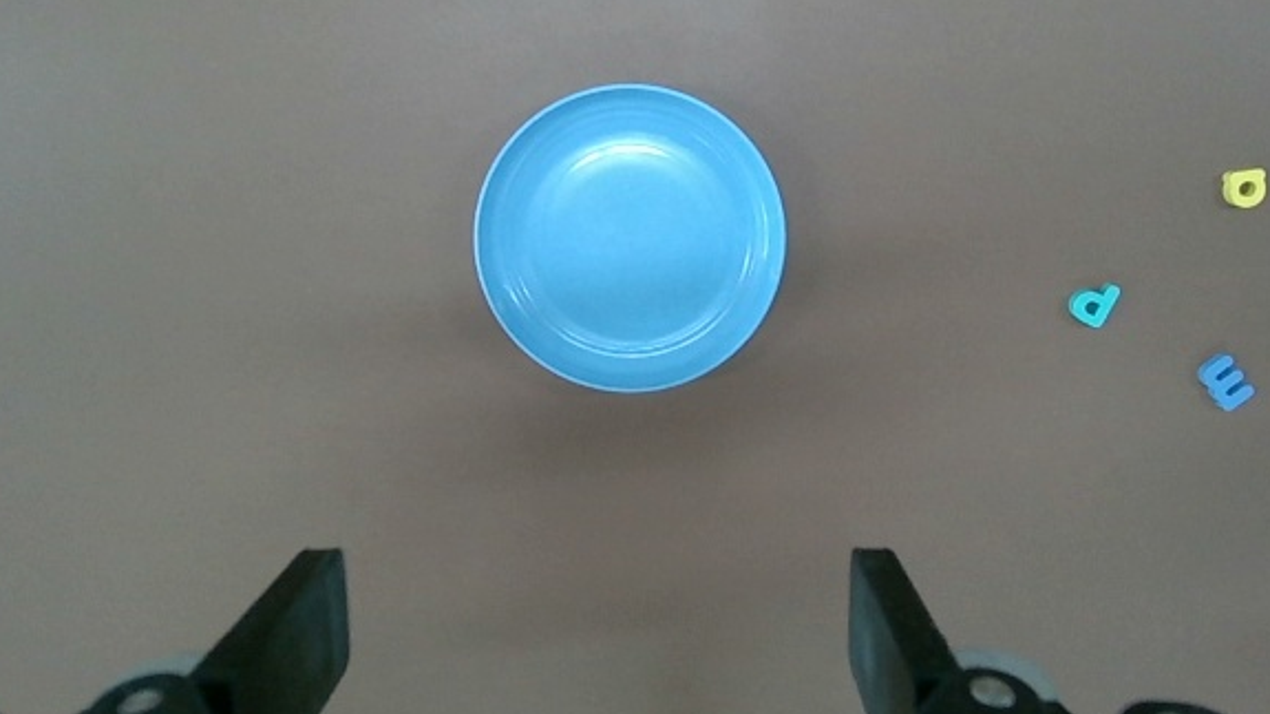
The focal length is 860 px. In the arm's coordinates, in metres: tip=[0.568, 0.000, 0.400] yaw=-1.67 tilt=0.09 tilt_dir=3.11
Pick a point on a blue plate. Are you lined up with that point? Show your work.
Blue plate: pixel (630, 213)
Where the gripper would land: (634, 227)
Error right in the picture ~ -0.002 m
Error up in the picture ~ 0.010 m
Picture right, in the arm's axes = (cos(yaw), sin(yaw)) = (cos(-1.67), sin(-1.67)) = (-0.099, -0.995)
Picture up, in the arm's axes = (-sin(yaw), cos(yaw)) = (0.995, -0.099)
Move = error right * picture right + error up * picture up = -0.002 * (-0.099, -0.995) + 0.010 * (0.995, -0.099) = (0.010, 0.001) m
Target = tip + move = (0.568, 0.000) + (0.010, 0.001) = (0.578, 0.001) m
Length of the move = sqrt(0.010**2 + 0.001**2) = 0.010 m
Lined up (within 0.02 m)? 0.010 < 0.02, so yes
